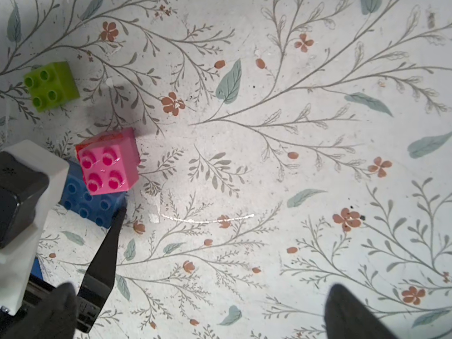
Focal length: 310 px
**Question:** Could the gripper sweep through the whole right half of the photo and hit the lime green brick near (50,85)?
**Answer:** no

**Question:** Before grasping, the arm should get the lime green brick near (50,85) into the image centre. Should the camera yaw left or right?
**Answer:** left

